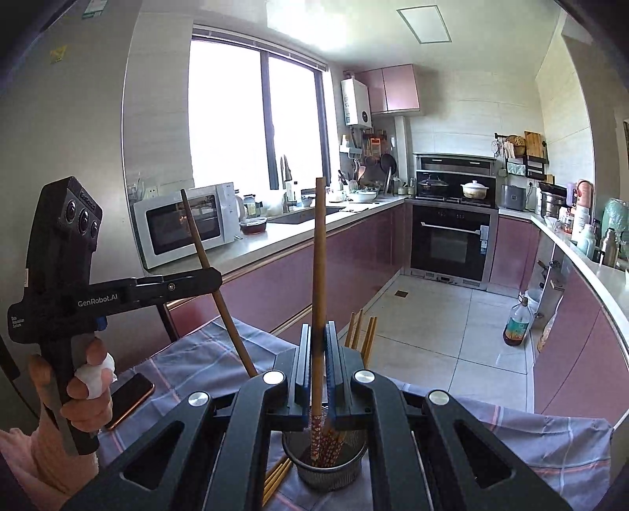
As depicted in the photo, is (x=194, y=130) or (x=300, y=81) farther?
(x=300, y=81)

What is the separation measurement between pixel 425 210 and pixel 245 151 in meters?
1.644

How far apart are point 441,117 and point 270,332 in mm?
2692

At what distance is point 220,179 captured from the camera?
1382 millimetres

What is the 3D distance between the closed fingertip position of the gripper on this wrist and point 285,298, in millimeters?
929

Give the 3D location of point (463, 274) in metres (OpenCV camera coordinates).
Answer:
(1.420, 0.022, 2.022)

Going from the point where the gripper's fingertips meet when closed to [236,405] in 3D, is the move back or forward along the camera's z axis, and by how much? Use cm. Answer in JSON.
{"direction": "back", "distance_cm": 7.1}

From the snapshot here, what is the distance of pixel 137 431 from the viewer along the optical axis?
10.10 inches

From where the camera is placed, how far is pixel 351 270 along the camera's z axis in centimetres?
151.0

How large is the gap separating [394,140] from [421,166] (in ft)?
1.496

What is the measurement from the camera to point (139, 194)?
77.2cm

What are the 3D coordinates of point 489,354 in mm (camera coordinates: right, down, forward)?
(1133, 536, 1211)

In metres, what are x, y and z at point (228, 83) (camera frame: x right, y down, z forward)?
(-0.600, -1.298, 1.198)

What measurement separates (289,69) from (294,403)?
2418 mm

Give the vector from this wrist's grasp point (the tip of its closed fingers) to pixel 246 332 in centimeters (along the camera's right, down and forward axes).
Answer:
(-16.0, 10.1, 39.3)

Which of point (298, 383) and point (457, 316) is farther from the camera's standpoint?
point (457, 316)

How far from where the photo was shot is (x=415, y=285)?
2205mm

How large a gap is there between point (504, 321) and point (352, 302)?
49.78 inches

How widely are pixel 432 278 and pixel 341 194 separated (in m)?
1.234

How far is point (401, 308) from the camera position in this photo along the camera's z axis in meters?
1.860

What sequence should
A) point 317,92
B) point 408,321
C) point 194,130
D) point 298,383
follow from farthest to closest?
point 317,92 → point 408,321 → point 194,130 → point 298,383

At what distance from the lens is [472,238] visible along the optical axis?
1839mm

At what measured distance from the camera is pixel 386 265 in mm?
2045

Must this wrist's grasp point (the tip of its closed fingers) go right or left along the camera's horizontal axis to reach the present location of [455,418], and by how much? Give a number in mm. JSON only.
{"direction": "right", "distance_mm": 38}

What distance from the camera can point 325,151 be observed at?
220.1cm

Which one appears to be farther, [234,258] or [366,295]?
[366,295]

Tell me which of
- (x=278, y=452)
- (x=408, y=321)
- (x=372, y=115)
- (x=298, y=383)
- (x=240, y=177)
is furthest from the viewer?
(x=372, y=115)
